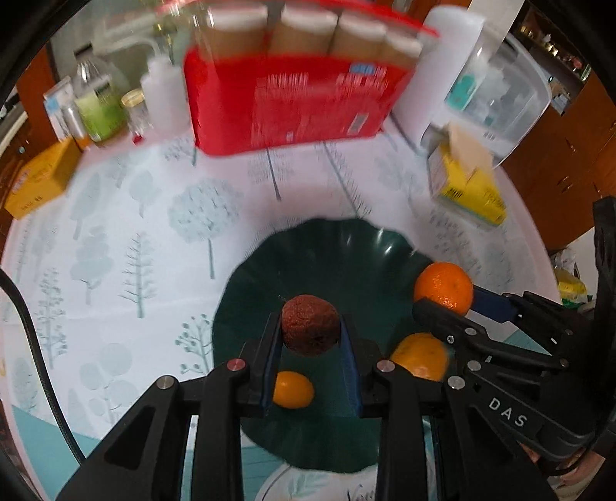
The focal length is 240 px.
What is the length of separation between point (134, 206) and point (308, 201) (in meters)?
0.211

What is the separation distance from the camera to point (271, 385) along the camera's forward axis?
0.075m

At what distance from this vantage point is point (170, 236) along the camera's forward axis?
8.57 inches

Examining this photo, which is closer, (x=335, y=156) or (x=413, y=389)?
(x=413, y=389)

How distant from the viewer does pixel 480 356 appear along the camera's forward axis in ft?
0.272

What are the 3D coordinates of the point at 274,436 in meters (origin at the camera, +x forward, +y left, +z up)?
(0.149, 0.025, -0.138)

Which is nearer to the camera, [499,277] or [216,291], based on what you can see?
[216,291]

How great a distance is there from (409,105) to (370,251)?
281mm

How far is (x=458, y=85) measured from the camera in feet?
0.912

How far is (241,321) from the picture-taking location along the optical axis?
18.4 centimetres

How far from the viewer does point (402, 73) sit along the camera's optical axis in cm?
20.5

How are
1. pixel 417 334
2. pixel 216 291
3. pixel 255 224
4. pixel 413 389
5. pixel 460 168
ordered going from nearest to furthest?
pixel 413 389, pixel 417 334, pixel 216 291, pixel 255 224, pixel 460 168

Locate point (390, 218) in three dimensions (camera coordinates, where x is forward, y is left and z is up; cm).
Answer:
(27.5, -10.3, 5.2)

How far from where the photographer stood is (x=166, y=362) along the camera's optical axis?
0.561ft

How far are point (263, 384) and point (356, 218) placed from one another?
0.192 m

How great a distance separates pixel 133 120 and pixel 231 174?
0.717 ft

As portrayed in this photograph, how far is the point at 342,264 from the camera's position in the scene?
0.229m

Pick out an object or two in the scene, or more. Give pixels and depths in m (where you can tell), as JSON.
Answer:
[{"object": "rough dark-brown round fruit", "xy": [310, 325], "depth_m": 0.108}, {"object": "white round printed plate", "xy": [320, 486]}, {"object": "yellow tissue pack", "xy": [468, 189], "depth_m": 0.263}, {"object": "dark green scalloped plastic plate", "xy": [339, 247], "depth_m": 0.229}, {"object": "small orange citrus", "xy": [293, 389], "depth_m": 0.156}]
